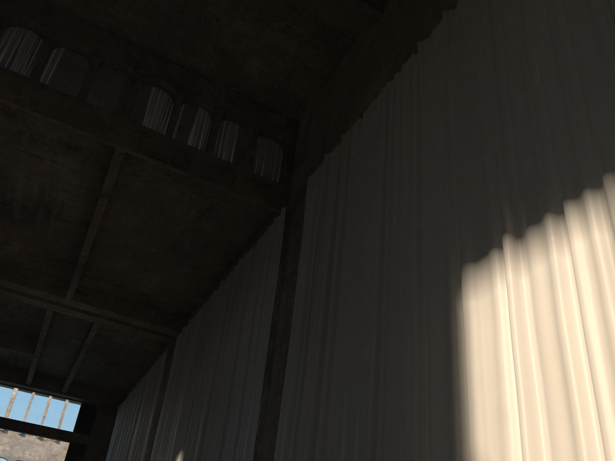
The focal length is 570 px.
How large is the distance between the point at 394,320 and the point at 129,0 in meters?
8.96

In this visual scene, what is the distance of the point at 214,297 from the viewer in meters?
14.9

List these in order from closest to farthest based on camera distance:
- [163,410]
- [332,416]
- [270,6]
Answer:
[332,416]
[270,6]
[163,410]

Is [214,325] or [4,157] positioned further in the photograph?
[214,325]

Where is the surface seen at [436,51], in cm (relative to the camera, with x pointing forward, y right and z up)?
(822, 176, 242)

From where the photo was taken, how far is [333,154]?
34.4 ft

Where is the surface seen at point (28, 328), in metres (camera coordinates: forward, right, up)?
(19.85, -9.79, -3.43)

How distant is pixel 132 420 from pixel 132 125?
12460mm

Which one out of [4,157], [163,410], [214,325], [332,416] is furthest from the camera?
[163,410]

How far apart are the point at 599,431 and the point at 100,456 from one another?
77.8ft

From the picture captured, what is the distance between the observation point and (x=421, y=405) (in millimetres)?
5548

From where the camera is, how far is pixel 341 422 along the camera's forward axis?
22.4 feet

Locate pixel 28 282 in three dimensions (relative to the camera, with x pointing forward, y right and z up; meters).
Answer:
(16.31, -7.96, -1.47)

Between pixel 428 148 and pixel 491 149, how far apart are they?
1.26 m

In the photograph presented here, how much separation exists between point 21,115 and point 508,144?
377 inches

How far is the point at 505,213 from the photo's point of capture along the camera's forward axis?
543cm

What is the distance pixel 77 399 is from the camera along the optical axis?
24.0 meters

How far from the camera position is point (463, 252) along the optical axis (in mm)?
5818

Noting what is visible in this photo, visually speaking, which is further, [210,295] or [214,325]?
[210,295]

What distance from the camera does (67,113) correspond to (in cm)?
1102

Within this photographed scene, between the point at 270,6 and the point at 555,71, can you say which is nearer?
the point at 555,71

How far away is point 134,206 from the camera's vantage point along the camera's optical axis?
13.6 metres

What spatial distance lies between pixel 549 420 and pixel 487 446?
636 millimetres
